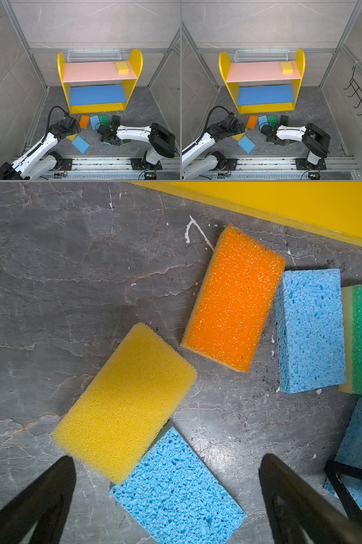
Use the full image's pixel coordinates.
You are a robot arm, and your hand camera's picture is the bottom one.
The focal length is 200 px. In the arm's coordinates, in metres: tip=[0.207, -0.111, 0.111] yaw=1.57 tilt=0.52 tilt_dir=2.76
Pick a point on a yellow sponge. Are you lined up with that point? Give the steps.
Yellow sponge: at (125, 402)
Where the gripper would land: (147, 420)
Gap right in the picture ≈ -0.017 m
Gap up in the picture ≈ 0.015 m
Picture right, in the arm's axes = (cos(yaw), sin(yaw)) = (cos(1.57), sin(1.57)) = (0.001, 1.000)
Picture up, in the arm's axes = (-sin(yaw), cos(yaw)) = (-1.000, 0.001)
Move = gap right × picture right + gap up × picture up = -0.017 × (0.001, 1.000) + 0.015 × (-1.000, 0.001) = (-0.015, -0.017) m
Goal = tip + move = (0.207, -0.111) + (-0.015, -0.017) = (0.192, -0.128) m
Distance to move = √((-0.015)² + (-0.017)²) = 0.023 m
Lined up (within 0.02 m)? 0.023 ≥ 0.02, so no
